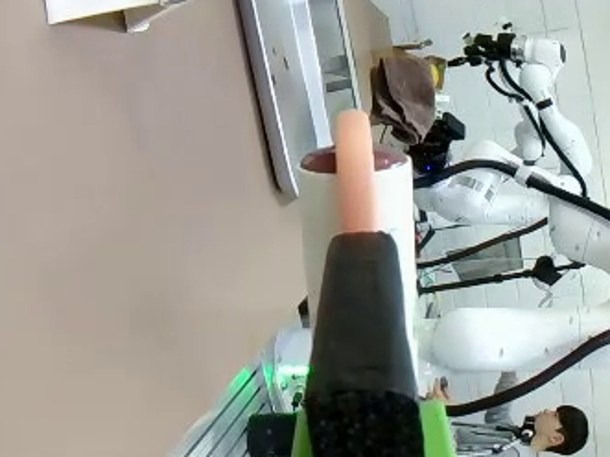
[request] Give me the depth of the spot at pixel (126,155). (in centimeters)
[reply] 54.4 centimeters
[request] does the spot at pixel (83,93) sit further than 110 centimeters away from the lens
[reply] no
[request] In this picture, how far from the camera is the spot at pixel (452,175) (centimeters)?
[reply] 129.0 centimeters
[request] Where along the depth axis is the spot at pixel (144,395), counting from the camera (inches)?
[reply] 20.0 inches
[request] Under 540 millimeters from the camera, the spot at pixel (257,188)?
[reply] no
